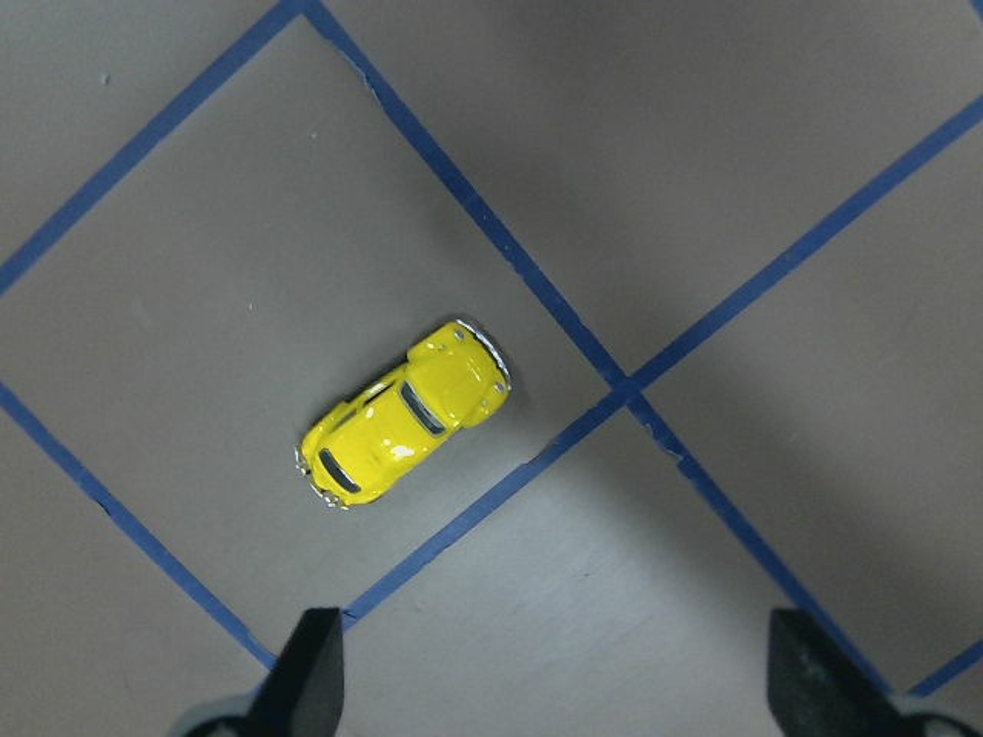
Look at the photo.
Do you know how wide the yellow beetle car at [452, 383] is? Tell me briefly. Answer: Around 4.3 cm across.
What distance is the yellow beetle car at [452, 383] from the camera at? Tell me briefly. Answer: It's 32.9 cm away.
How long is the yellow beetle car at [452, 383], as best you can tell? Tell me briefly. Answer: I make the yellow beetle car at [452, 383] about 11.5 cm.
